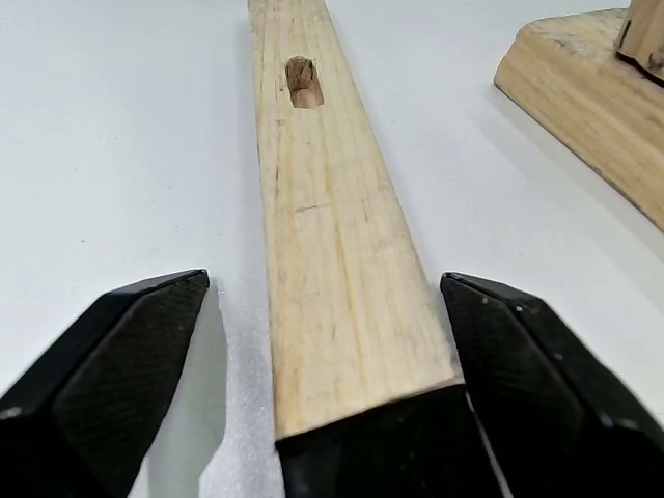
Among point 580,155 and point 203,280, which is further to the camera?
point 580,155

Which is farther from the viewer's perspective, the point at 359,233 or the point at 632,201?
the point at 632,201

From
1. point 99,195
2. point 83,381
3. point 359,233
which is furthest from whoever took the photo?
point 99,195

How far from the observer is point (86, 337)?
5.7 cm

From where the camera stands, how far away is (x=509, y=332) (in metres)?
0.064

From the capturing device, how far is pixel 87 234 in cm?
10.9

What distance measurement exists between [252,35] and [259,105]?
0.048m

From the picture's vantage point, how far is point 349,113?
0.099m

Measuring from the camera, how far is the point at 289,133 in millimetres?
94

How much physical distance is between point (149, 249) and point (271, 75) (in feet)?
0.243

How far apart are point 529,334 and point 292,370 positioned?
47mm

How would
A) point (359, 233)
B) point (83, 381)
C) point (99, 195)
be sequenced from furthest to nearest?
1. point (99, 195)
2. point (359, 233)
3. point (83, 381)

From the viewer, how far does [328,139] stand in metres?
0.091

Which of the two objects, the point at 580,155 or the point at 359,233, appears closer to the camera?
the point at 359,233

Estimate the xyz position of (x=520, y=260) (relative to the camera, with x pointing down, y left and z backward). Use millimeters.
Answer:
(-2, -64, -107)

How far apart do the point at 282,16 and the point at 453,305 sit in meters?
0.136

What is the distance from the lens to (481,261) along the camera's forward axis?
10.6 cm

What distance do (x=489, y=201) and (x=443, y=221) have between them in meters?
0.022

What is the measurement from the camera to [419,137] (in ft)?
0.449

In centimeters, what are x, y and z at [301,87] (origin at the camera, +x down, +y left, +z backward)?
(-6.6, 1.2, -11.7)

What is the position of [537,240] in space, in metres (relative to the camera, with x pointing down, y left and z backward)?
(-0.009, -0.073, -0.111)

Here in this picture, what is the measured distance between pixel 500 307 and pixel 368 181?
0.048 meters

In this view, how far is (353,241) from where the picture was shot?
0.079 m
